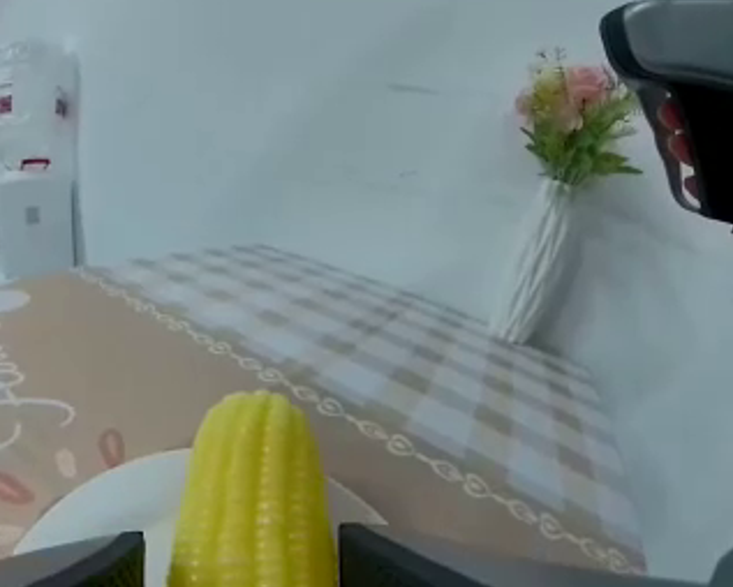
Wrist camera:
Q1. I want to know how far the point at [421, 352] is from the camera.
A1. 36.0 cm.

Q2. How far is the point at [301, 149] from me, looking through this camera?
A2. 63.3 cm.

Q3. Are the camera and the point at [116, 82] separated by more than 40 cm? (Y/N)
A3. Y.

Q4. Taking depth into account, what's the distance between the point at [364, 75] and the point at [91, 299]?
A4. 54.4 cm.

